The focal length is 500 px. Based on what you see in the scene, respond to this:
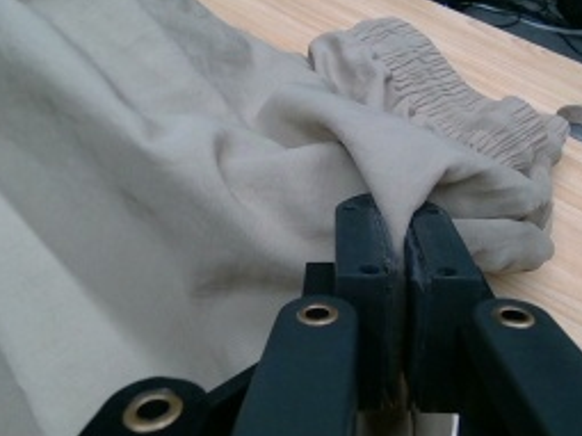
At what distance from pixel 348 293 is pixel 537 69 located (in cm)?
41.2

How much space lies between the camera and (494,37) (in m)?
0.44

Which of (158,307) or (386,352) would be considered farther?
(158,307)

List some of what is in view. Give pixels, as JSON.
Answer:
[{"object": "trousers", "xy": [92, 163]}, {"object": "waistband", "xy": [434, 85]}]

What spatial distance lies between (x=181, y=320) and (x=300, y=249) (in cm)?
4.4

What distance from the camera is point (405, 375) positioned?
8.4 cm

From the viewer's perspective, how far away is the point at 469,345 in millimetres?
70

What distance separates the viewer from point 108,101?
5.40 inches

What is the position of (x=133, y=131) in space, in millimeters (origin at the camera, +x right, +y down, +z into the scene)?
(-39, -22, 128)

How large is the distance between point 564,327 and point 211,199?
218 millimetres

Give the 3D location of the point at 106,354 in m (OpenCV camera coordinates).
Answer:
(-0.051, 0.039, 0.145)

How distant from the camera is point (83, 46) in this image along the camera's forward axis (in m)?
0.16

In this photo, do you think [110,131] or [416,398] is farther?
[110,131]

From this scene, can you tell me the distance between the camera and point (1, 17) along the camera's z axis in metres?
0.16

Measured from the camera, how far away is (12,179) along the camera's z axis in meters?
0.17

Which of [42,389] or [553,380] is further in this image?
[42,389]

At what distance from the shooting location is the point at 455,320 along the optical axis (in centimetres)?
7.6
